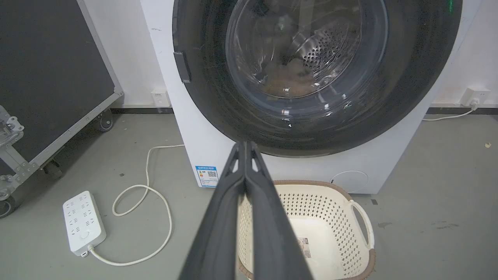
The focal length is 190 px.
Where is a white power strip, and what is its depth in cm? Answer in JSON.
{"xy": [87, 234], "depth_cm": 57.2}
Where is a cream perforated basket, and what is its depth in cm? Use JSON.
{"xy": [319, 204], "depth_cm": 56.3}
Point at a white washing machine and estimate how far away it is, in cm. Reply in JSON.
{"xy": [305, 76], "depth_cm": 43.1}
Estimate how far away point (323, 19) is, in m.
0.354
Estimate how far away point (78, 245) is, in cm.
54.5
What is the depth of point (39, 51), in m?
0.655
